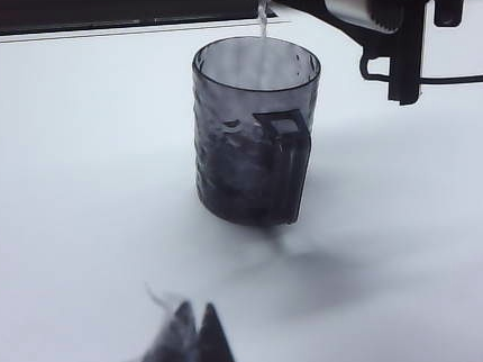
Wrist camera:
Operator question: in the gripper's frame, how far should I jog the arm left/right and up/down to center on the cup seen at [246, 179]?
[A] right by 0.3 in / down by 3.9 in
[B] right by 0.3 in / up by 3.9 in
A
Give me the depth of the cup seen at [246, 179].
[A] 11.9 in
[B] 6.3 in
A
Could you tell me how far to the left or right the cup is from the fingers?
Right by 0.3 in
